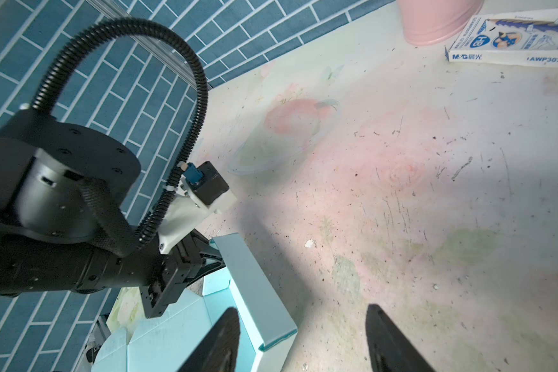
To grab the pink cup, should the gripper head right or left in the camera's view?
Right
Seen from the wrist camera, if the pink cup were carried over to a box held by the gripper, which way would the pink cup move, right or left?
Left
